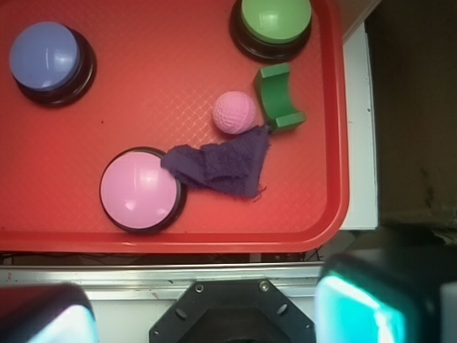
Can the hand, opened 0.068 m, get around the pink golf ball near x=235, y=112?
yes
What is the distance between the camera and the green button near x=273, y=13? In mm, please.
290 mm
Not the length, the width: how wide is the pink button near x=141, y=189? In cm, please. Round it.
7 cm
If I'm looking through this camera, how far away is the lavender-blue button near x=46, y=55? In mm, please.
287 mm
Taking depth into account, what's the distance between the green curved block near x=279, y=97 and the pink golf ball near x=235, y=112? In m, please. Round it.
0.06 m
